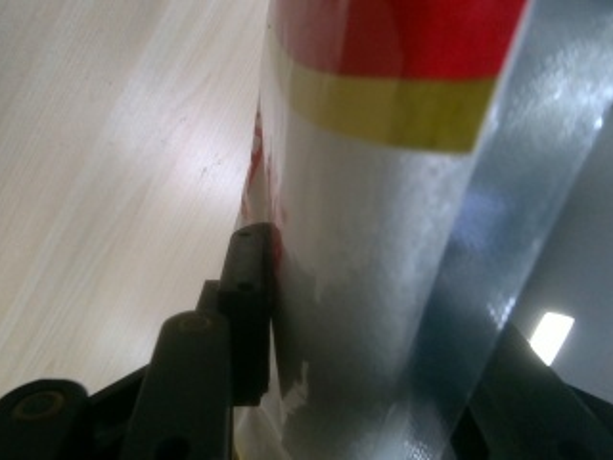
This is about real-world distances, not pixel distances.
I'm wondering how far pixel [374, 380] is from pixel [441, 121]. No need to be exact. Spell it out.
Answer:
Thirty-eight millimetres
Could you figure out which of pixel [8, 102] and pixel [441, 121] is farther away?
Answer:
Pixel [8, 102]
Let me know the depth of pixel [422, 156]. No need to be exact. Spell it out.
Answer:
Forty-nine millimetres
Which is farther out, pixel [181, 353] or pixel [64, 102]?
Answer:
Pixel [64, 102]
